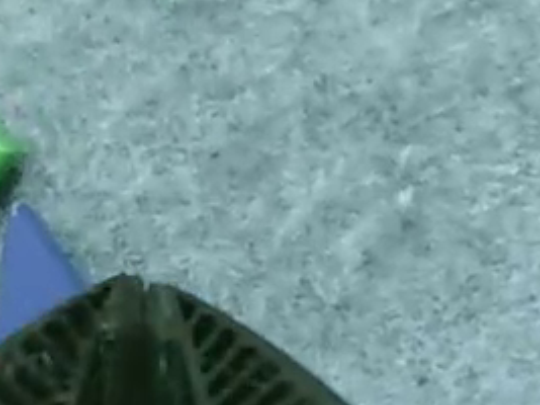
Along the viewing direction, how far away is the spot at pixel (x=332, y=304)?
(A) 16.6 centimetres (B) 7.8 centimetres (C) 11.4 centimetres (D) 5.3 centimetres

(A) 16.6 centimetres

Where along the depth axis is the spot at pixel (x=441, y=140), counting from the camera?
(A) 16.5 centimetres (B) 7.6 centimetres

(A) 16.5 centimetres

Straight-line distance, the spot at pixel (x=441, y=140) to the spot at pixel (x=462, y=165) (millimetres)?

6 millimetres.

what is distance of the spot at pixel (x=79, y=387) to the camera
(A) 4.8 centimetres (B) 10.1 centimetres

(B) 10.1 centimetres

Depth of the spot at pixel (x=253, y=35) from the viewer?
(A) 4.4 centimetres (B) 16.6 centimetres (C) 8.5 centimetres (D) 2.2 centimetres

(B) 16.6 centimetres

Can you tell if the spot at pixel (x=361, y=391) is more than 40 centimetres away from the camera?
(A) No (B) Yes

(A) No

